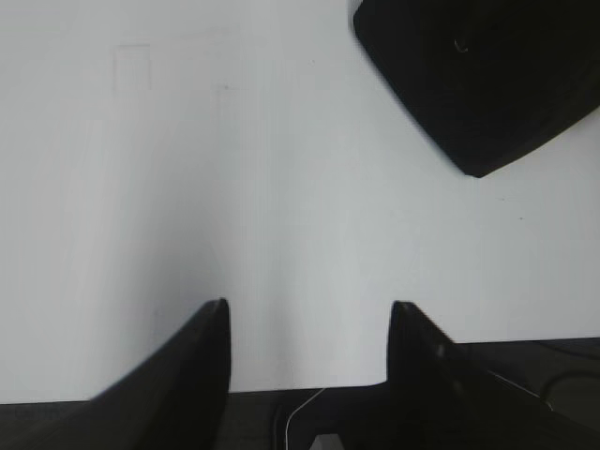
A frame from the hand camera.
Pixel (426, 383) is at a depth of 89mm.
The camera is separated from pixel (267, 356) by 309mm.
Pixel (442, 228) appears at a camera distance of 327mm.
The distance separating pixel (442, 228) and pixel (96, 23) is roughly 298mm.
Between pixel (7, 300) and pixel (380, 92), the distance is 301mm.
